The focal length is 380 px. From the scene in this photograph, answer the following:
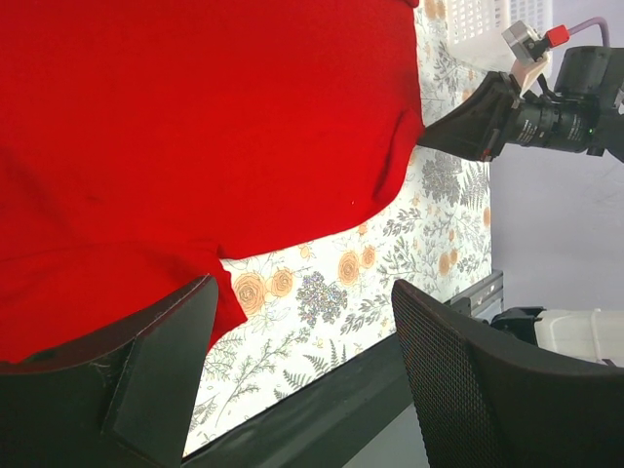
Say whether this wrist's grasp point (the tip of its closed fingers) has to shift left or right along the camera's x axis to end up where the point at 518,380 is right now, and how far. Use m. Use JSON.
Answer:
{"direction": "right", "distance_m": 0.035}

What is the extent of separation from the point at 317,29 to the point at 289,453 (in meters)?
0.436

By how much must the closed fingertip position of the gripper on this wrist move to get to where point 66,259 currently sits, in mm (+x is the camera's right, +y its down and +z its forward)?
(-148, -4, 88)

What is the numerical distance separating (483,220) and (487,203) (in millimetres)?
43

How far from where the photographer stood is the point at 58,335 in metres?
0.235

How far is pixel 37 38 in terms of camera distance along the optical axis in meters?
0.220

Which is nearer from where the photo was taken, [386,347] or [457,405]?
[457,405]

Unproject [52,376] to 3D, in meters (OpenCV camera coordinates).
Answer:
(-0.036, 0.020, 0.054)

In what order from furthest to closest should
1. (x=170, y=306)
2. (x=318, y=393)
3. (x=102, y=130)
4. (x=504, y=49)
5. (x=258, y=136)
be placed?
(x=504, y=49) > (x=318, y=393) > (x=258, y=136) > (x=102, y=130) > (x=170, y=306)

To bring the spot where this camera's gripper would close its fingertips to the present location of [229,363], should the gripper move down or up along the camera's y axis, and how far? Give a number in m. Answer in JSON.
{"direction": "down", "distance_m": 0.091}

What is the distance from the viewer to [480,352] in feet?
0.249

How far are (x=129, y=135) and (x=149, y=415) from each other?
0.733 ft

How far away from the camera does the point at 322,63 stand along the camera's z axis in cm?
40.1

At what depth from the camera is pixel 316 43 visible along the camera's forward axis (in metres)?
0.393

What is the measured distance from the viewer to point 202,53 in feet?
0.981

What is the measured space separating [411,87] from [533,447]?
55.0 cm

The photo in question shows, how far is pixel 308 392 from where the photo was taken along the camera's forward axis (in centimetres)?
40.5

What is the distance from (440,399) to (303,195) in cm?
30.5

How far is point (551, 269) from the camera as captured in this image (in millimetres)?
774

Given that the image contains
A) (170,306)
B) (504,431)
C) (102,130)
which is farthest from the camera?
(102,130)

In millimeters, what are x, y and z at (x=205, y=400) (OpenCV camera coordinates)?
(-82, 134, 313)

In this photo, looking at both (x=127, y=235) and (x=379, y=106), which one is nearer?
(x=127, y=235)

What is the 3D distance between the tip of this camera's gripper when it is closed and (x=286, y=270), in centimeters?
22.8

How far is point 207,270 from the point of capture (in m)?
0.292

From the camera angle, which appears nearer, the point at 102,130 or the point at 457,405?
the point at 457,405

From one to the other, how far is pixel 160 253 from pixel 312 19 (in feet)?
0.926

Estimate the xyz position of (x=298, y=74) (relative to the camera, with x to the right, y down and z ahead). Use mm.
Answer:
(-5, -161, 377)
